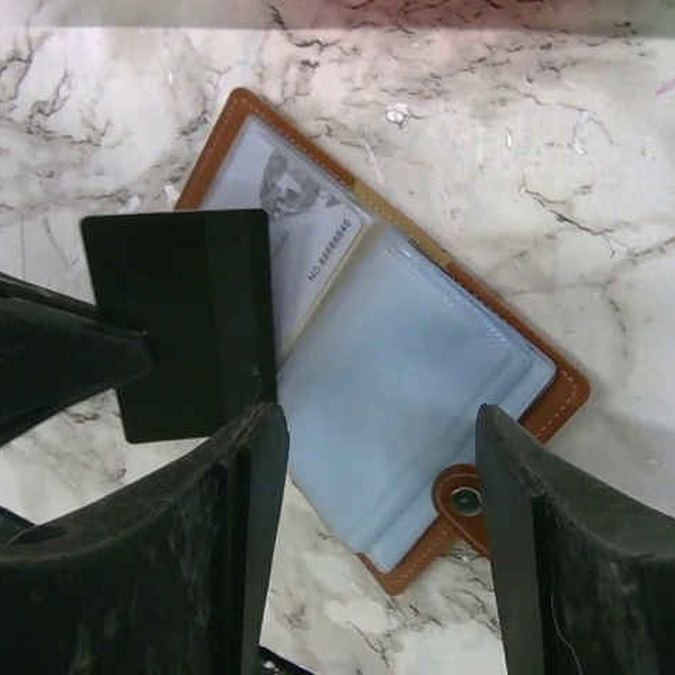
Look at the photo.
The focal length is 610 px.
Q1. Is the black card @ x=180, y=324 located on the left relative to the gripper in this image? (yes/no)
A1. yes

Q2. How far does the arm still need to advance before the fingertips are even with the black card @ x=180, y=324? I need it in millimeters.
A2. 49 mm

